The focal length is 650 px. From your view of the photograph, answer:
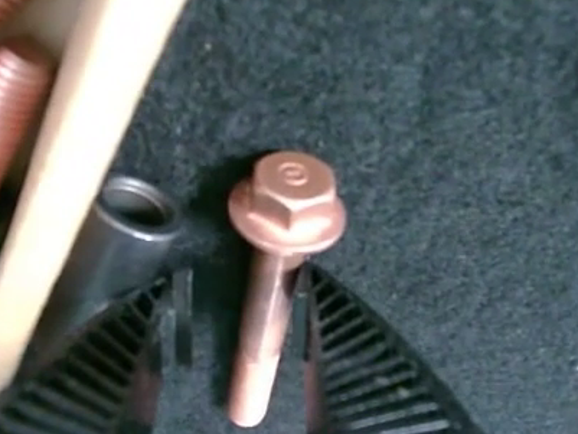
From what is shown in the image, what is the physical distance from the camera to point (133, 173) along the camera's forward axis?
0.398 ft

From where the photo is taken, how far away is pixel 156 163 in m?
0.121

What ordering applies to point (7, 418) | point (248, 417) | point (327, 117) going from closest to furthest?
point (7, 418) → point (327, 117) → point (248, 417)

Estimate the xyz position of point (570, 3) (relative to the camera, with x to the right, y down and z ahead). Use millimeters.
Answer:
(51, -39, 121)

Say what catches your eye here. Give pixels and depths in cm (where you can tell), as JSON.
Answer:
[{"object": "black table cover", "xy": [477, 49], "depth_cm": 12.2}, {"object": "dark loose sleeve", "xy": [124, 238]}, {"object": "copper bolt", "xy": [268, 294], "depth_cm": 14.1}]

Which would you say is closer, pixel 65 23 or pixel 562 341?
pixel 65 23

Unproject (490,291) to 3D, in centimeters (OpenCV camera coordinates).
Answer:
(5.1, 1.9, 16.8)

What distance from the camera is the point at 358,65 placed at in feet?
0.386

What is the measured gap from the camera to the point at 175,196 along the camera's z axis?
12.7 centimetres

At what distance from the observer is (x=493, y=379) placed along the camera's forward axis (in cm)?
19.4

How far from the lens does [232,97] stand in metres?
0.116

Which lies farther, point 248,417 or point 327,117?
point 248,417

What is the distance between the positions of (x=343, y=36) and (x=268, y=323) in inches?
2.62

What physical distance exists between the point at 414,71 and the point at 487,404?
0.121 meters

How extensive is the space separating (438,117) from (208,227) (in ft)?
0.167

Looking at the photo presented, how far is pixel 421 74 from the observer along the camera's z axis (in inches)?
4.80

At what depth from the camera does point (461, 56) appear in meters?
0.122

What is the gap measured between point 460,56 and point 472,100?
0.41 inches
